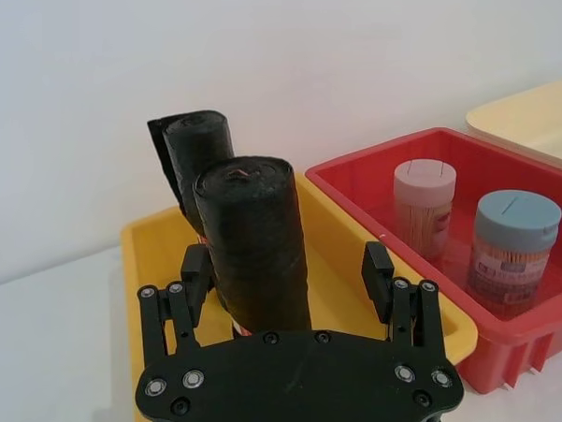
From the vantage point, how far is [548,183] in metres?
0.311

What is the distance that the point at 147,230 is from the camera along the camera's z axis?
1.126ft

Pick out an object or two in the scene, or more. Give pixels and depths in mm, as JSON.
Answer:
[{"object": "slimmer roll", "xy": [193, 146], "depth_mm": 243}]

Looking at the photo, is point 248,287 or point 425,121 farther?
point 425,121

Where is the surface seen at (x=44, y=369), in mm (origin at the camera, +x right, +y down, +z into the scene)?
(-196, 131, 299)

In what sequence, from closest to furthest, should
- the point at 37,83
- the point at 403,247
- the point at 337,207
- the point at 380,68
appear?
the point at 403,247
the point at 337,207
the point at 37,83
the point at 380,68

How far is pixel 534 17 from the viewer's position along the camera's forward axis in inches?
20.81

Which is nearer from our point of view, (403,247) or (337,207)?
(403,247)

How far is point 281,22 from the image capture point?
0.406 metres

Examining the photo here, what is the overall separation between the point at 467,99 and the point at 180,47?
417 mm

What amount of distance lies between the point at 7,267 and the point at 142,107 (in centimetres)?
24.1

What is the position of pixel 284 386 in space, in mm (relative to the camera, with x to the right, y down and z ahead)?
(1, 47, 96)

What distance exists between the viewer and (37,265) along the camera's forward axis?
1.404ft

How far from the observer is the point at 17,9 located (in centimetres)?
32.1

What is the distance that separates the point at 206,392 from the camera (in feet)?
0.311

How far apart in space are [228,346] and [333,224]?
21.0 centimetres

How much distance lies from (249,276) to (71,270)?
0.323 metres

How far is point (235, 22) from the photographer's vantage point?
389 millimetres
